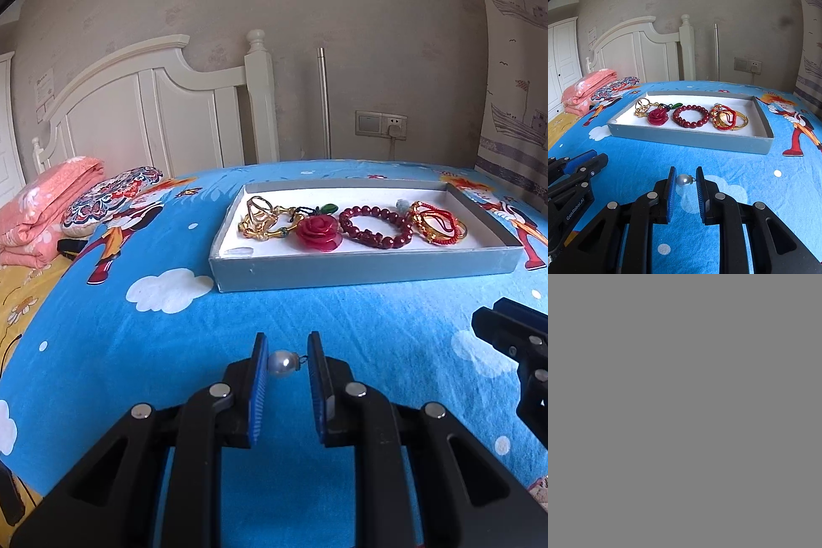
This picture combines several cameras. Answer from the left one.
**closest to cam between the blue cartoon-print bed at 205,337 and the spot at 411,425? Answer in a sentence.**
From the camera's viewpoint, the closer of the blue cartoon-print bed at 205,337 and the spot at 411,425 is the spot at 411,425.

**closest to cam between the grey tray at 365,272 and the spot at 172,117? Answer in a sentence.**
From the camera's viewpoint, the closer of the grey tray at 365,272 and the spot at 172,117 is the grey tray at 365,272.

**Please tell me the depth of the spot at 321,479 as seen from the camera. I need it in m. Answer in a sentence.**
Relative to the camera, the spot at 321,479 sits at a depth of 0.095 meters.

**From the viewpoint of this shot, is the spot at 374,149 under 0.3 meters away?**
Nope

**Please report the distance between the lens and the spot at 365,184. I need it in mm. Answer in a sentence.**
The distance from the camera to the spot at 365,184 is 314 millimeters.

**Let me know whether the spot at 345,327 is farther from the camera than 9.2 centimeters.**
Yep

